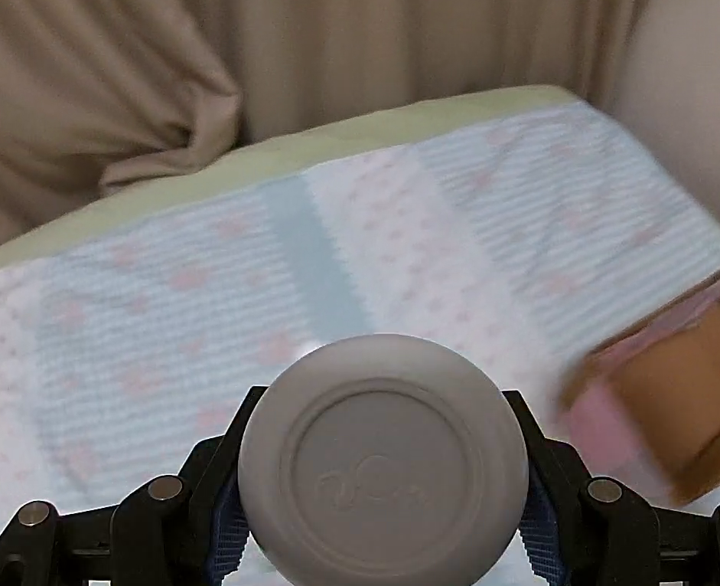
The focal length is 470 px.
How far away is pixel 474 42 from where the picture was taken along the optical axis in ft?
2.594

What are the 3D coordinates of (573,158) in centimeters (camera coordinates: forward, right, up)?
(65.6, 33.0, 20.9)

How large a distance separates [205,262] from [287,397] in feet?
1.671

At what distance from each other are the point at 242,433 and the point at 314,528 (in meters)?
0.027

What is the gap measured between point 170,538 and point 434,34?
0.867 m

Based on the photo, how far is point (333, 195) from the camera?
624 mm

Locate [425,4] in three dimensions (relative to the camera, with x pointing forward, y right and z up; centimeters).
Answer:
(69.4, 10.6, 49.4)

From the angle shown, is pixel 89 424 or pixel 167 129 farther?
pixel 167 129

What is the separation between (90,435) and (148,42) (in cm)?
50.2

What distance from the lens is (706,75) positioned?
0.621m

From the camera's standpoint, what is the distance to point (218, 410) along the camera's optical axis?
0.455 meters

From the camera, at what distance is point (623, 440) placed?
34.3cm

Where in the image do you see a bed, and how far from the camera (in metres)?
(81, 348), 0.497 metres

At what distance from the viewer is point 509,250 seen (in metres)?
0.559

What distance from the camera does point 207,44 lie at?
602mm

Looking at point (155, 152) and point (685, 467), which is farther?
point (155, 152)

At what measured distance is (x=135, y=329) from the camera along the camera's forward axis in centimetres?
51.3

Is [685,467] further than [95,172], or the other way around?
[95,172]
